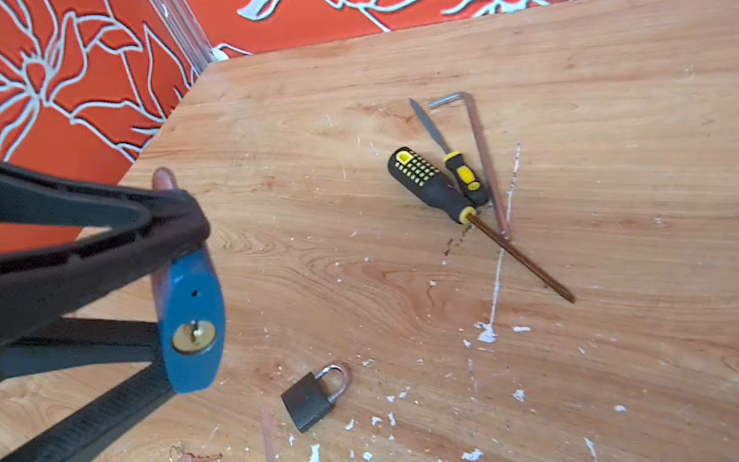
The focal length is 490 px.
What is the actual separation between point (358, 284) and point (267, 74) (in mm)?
410

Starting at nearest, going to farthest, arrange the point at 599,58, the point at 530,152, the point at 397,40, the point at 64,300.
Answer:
the point at 64,300 < the point at 530,152 < the point at 599,58 < the point at 397,40

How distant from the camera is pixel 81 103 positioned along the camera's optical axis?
0.677 meters

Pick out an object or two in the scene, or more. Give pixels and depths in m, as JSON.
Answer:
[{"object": "hex key", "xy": [480, 147], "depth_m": 0.456}, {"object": "desk", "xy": [707, 391], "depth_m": 0.285}, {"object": "loose key", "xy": [192, 459], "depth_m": 0.354}]

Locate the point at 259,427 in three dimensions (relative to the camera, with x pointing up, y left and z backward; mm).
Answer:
(-138, 84, -353)

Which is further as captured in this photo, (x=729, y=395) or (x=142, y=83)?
(x=142, y=83)

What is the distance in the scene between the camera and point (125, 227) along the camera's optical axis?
0.100 meters

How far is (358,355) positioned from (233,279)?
16.4 centimetres

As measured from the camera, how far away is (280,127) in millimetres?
606

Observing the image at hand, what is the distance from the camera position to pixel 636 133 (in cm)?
41.1

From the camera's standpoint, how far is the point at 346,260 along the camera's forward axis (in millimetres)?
431

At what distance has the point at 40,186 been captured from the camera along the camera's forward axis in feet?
0.342

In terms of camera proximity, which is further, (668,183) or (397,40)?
(397,40)

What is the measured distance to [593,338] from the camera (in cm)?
32.2

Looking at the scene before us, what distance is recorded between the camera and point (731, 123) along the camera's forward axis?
0.388 m

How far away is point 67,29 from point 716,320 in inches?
30.38

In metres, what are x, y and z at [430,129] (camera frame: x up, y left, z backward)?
(0.089, -0.053, -0.496)

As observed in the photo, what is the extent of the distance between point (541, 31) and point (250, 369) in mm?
413
